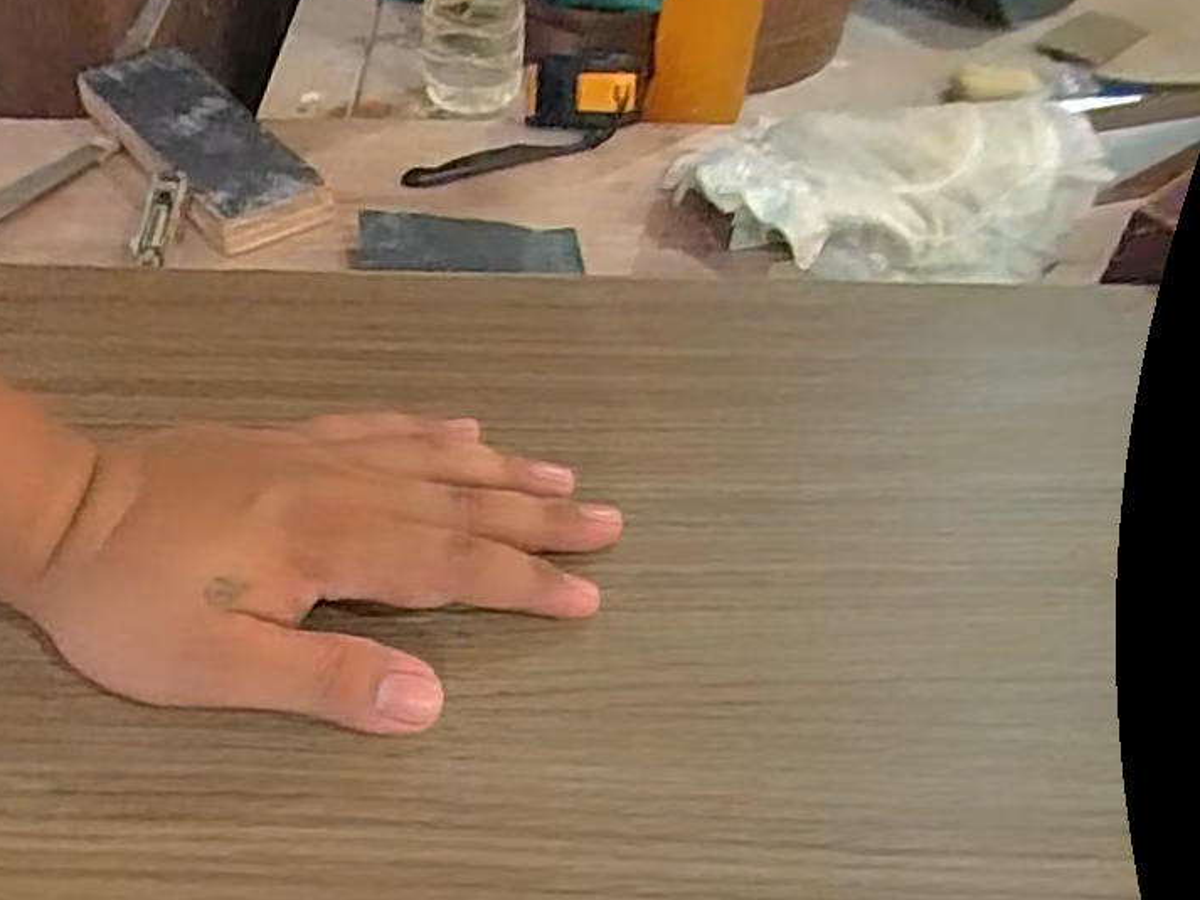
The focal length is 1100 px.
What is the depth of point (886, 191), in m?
0.472
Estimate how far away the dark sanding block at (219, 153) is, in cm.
55.2
